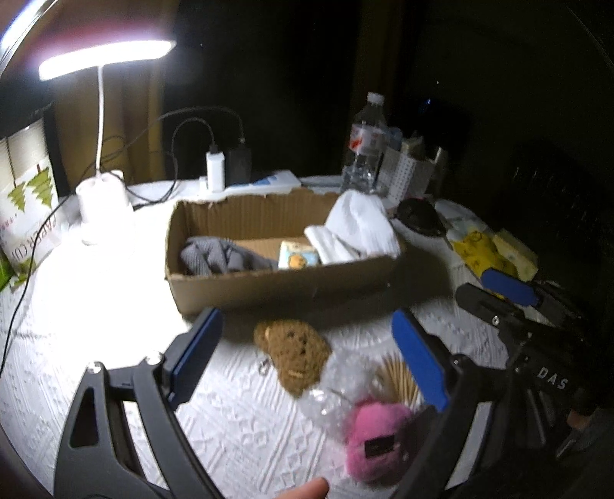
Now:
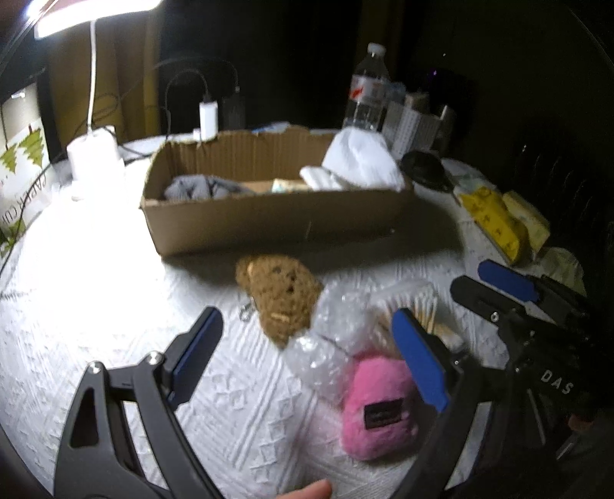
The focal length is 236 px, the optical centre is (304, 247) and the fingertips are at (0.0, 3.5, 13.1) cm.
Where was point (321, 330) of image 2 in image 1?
[329, 384]
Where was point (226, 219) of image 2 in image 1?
[244, 289]
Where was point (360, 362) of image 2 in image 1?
[361, 408]
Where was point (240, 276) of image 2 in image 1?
[258, 339]
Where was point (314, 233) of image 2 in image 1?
[319, 292]
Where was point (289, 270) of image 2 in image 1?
[301, 334]
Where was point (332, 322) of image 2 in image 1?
[339, 379]
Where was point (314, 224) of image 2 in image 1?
[320, 288]
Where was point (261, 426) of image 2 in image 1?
[281, 458]
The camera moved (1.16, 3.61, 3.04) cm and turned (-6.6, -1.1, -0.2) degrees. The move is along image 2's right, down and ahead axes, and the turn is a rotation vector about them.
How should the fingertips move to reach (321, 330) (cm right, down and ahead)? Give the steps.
Match in image 1: (329, 384)
Lens distortion: too large to triangulate
Depth ≈ 14.0 cm
Right of the camera ≈ 1.0 cm
Down from the camera ≈ 5.2 cm
Offset = (right, down, depth) − fingertips = (1.0, 5.2, 14.0) − (0.0, 3.5, 13.1) = (1.0, 1.7, 0.9) cm
Between the fingers? no
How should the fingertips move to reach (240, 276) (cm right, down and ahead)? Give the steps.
Match in image 1: (258, 339)
Lens distortion: too large to triangulate
Depth ≈ 17.2 cm
Right of the camera ≈ -4.9 cm
Down from the camera ≈ 2.2 cm
Offset = (right, down, depth) − fingertips = (-4.9, 2.2, 17.2) − (0.0, 3.5, 13.1) = (-4.9, -1.3, 4.1) cm
Between the fingers? no
